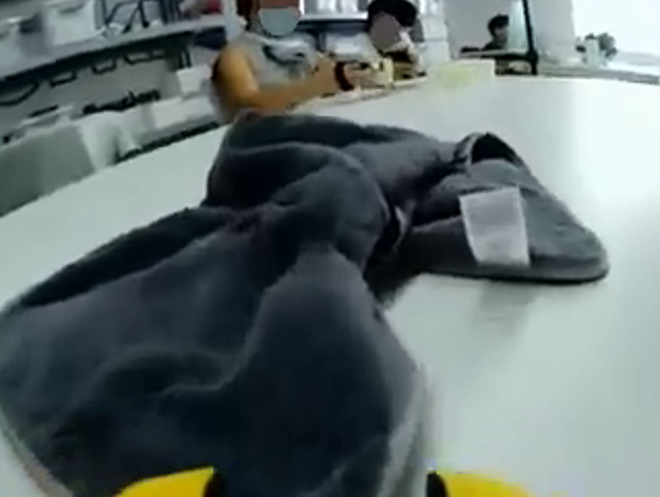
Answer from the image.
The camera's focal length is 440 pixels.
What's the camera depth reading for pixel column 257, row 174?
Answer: 29 centimetres
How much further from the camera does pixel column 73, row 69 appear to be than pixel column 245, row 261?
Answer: 193 centimetres
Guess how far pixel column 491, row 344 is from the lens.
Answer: 18 centimetres
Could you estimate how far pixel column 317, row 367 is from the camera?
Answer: 15 centimetres
